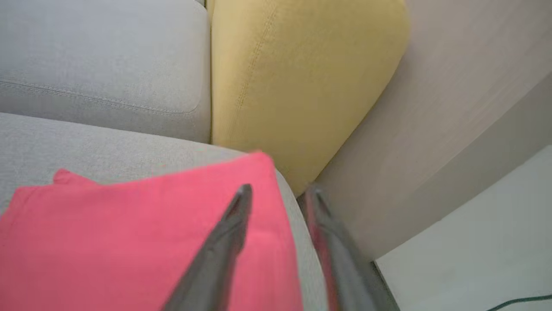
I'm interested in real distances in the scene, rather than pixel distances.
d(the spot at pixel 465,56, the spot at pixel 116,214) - 533 mm
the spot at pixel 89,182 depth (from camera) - 216 mm
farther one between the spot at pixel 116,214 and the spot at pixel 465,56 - the spot at pixel 465,56
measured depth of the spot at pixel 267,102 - 388 mm
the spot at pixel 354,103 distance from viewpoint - 428 mm
